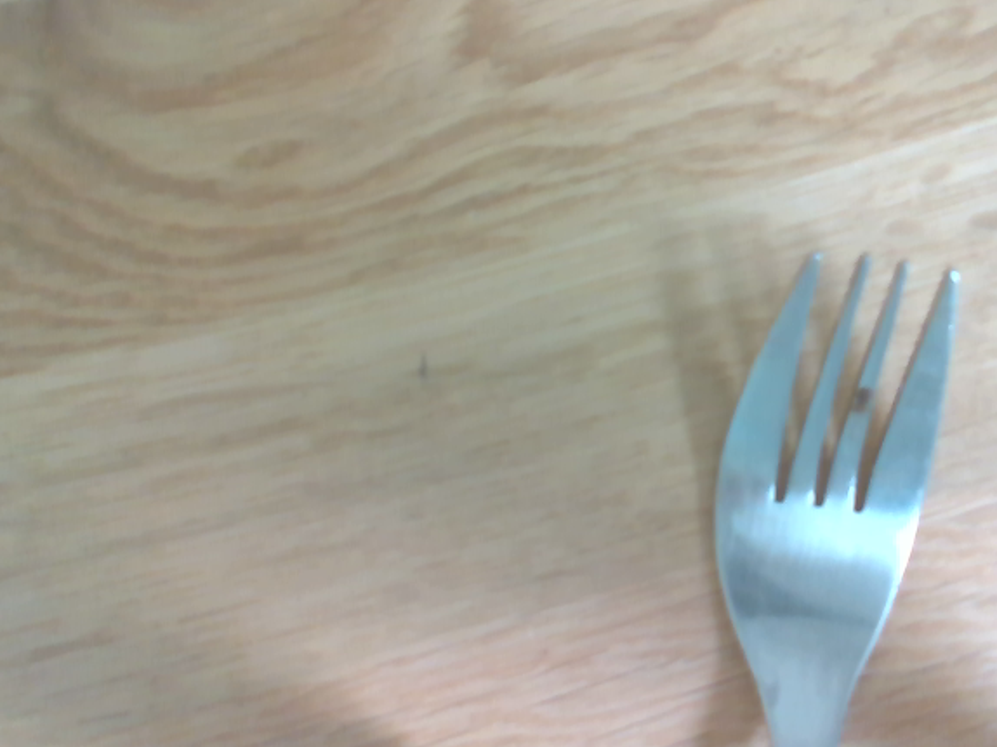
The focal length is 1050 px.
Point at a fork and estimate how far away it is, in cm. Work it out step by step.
Position in the image: (810, 563)
Opposite edges: (719, 479), (916, 524)
Apparent size = √((916 − 719)² + (524 − 479)²) = 202 px
Physical size ≈ 2.8 cm
Depth = focal length × physical size / apparent size = 1050 × 2.8 / 202 = 14.6 cm
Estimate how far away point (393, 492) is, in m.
0.14
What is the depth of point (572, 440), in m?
0.15
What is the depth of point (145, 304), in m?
0.14
